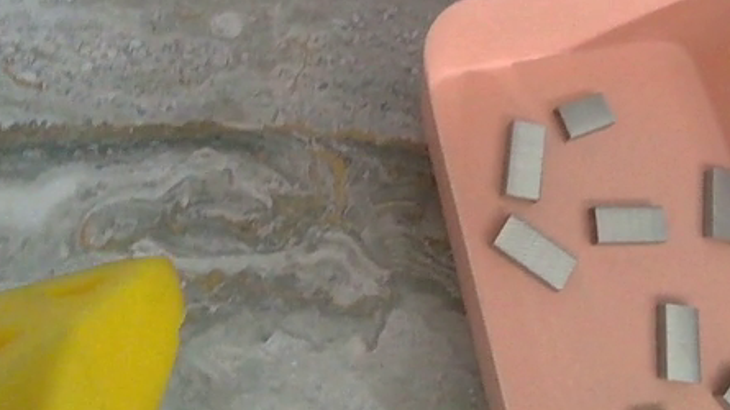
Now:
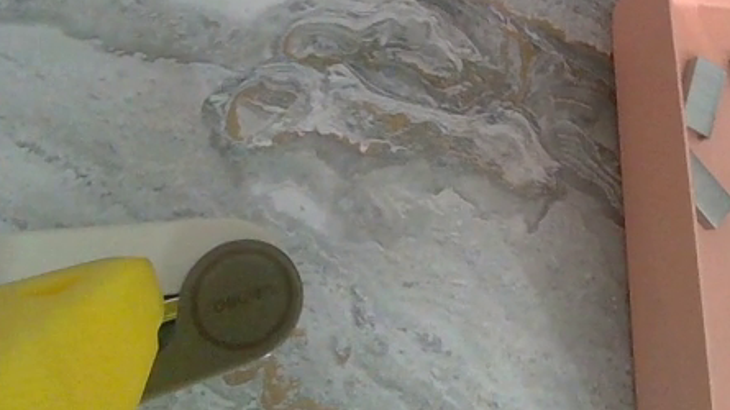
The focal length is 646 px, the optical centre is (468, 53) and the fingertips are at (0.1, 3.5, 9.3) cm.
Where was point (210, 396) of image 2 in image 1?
out of view
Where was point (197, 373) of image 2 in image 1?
out of view
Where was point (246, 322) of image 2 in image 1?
out of view
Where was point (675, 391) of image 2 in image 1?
out of view
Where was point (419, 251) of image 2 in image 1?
[255, 406]
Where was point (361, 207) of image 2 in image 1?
[188, 379]
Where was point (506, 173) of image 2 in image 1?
[335, 297]
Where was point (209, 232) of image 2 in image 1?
out of view
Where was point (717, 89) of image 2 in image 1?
[540, 146]
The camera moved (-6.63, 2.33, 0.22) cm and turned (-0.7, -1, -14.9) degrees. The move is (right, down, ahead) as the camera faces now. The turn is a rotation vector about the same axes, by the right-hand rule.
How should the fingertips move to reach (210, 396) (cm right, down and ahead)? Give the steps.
In image 1: out of view, so can't triangulate
Depth by eye ≈ 15.3 cm
Right of the camera = (x - centre x) * depth / focal length = (210 - 468) * 15.3 / 646 = -6.1 cm
Down from the camera = (y - centre y) * depth / focal length = (396 - 53) * 15.3 / 646 = 8.1 cm
From the fingertips = (right, down, depth) - fingertips = (-6.1, 8.1, 15.3) - (0.1, 3.5, 9.3) = (-6.2, 4.6, 6.0) cm
Between the fingers? no
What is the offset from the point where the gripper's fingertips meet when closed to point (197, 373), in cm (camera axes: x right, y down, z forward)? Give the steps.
In image 1: out of view, so can't triangulate
Depth by eye ≈ 13.1 cm
Right of the camera ≈ -5.6 cm
Down from the camera ≈ 6.6 cm
From the fingertips = (right, down, depth) - fingertips = (-5.6, 6.6, 13.1) - (0.1, 3.5, 9.3) = (-5.7, 3.1, 3.8) cm
Between the fingers? no
